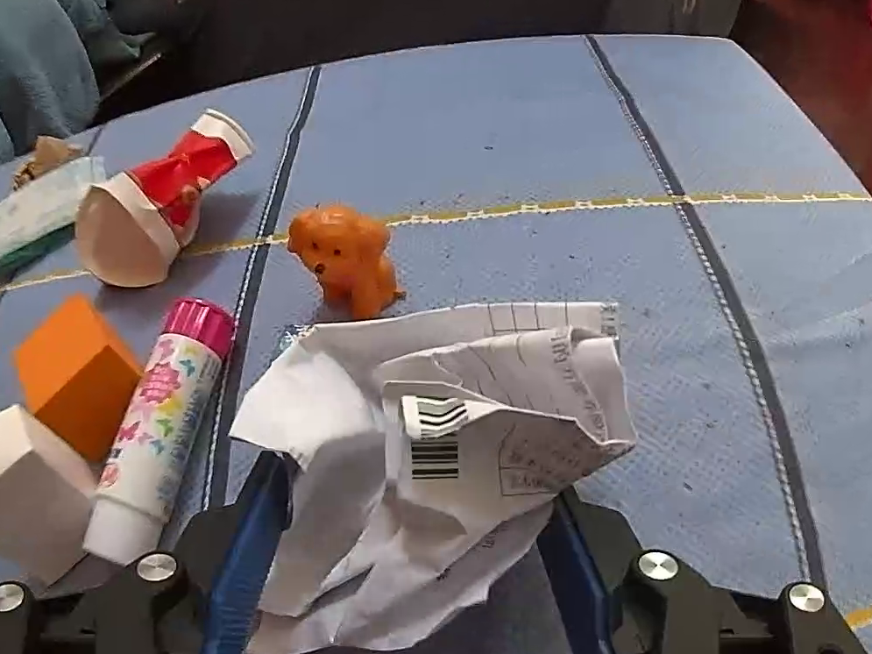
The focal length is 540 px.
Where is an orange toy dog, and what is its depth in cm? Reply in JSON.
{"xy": [347, 257], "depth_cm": 15.6}
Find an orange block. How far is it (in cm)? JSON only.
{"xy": [80, 375], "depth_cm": 14.1}
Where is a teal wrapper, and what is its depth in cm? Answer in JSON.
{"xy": [36, 222], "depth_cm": 24.0}
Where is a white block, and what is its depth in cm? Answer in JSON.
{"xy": [10, 485], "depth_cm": 10.8}
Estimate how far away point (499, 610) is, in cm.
11.5
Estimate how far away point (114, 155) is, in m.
0.293
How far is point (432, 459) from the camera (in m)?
0.093
